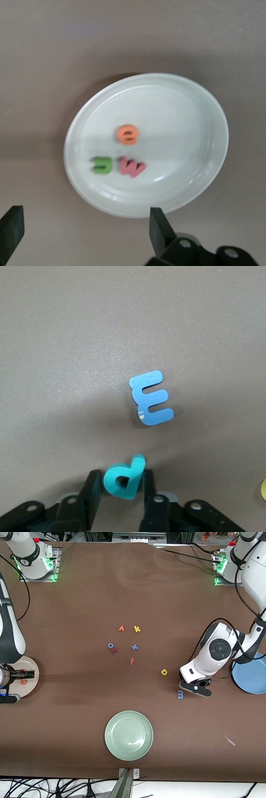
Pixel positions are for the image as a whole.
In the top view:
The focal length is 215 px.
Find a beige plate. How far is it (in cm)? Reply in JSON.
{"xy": [189, 99], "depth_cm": 24.4}
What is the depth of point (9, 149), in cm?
27.7
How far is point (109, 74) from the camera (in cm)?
24.2
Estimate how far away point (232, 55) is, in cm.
24.0
